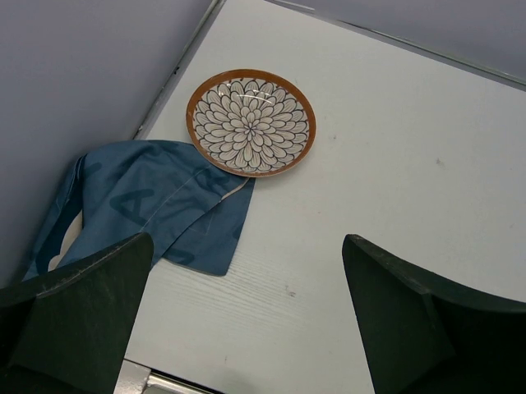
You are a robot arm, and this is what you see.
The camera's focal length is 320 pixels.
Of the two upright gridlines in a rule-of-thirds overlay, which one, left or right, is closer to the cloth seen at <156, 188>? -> left
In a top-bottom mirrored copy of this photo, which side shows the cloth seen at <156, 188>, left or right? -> left
